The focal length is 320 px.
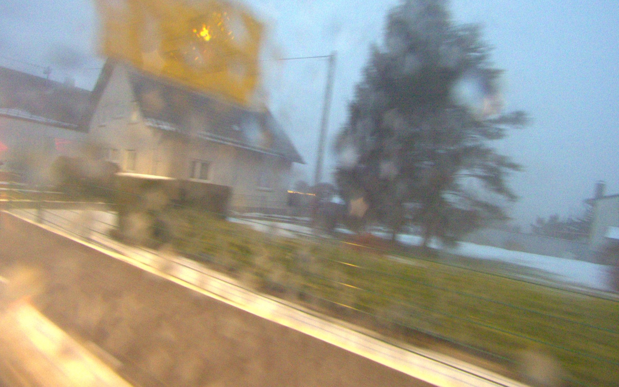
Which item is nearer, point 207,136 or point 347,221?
point 347,221

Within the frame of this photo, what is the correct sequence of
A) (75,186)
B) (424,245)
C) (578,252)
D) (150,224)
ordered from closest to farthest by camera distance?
1. (150,224)
2. (75,186)
3. (424,245)
4. (578,252)

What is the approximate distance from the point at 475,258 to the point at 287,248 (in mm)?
15497

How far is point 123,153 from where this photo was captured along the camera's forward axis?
18482mm

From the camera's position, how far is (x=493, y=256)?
19924 mm

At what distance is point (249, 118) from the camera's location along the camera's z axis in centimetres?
615

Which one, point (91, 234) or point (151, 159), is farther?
point (151, 159)

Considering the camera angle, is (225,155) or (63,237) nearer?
(63,237)

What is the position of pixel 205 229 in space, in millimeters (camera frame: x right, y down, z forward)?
(-1925, 472, 5804)

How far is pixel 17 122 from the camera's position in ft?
78.6

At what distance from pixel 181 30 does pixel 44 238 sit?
713 cm

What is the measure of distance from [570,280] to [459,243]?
162 inches

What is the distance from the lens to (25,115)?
24.5 m

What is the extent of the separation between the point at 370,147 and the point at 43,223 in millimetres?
11992

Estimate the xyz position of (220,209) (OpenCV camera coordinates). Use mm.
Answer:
(-3728, 303, 13068)

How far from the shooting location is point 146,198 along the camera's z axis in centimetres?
629

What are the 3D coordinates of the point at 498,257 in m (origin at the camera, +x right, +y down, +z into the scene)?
(11.67, 3.28, 19.74)

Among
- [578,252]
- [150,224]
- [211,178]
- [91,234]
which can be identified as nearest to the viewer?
[150,224]

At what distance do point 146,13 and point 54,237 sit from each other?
7.21 meters

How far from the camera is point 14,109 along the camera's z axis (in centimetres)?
2427

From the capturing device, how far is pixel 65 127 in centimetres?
2620

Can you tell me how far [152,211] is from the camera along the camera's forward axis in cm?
622

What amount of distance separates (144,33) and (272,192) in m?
22.7
